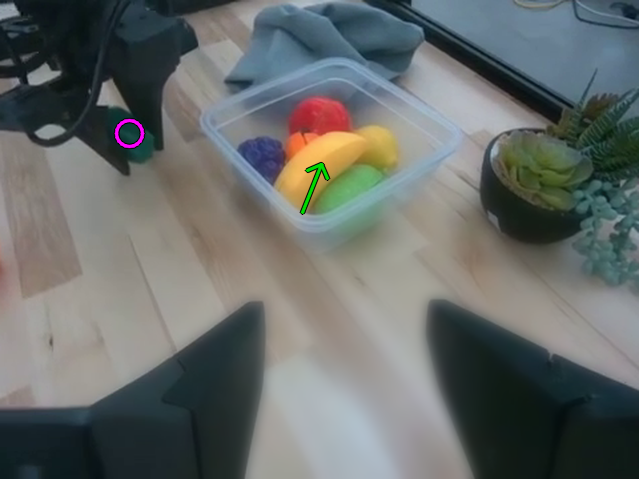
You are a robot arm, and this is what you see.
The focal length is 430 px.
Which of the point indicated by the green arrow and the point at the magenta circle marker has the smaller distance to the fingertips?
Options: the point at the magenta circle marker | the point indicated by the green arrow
the point indicated by the green arrow
